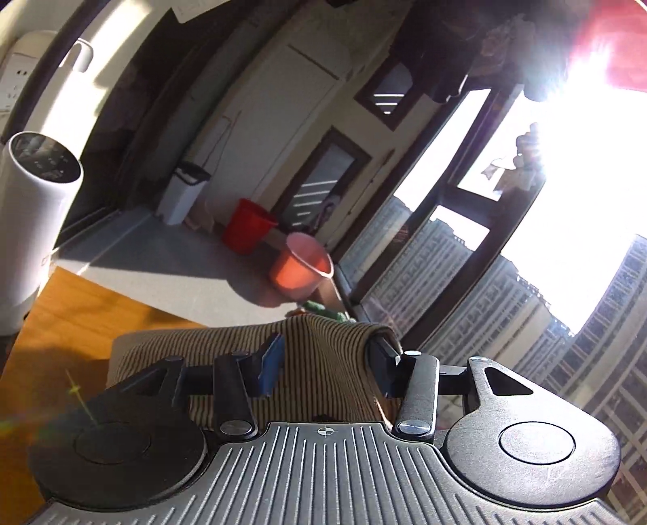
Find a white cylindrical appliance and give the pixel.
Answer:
[28,210]

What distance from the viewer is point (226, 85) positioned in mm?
1811

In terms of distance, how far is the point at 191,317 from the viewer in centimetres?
120.7

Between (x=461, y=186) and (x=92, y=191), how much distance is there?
6.901ft

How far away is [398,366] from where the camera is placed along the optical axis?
104mm

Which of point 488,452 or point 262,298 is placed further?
point 262,298

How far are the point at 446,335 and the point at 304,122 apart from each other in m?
1.73

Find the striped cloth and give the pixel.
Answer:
(324, 364)

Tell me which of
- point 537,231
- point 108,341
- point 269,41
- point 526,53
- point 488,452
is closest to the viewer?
point 488,452

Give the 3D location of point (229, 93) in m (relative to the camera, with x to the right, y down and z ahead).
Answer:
(-0.679, -1.257, 1.841)

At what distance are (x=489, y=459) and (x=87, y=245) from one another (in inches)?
56.09

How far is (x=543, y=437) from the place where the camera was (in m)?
0.05

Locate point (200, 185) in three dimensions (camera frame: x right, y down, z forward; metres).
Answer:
(-0.744, -0.503, 1.675)

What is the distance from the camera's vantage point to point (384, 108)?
2.14 metres

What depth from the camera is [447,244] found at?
1.59m

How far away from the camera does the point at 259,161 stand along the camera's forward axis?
2100mm

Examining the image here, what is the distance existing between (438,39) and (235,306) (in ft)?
5.67

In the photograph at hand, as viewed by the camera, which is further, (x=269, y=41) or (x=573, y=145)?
(x=269, y=41)

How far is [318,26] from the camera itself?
173.1cm
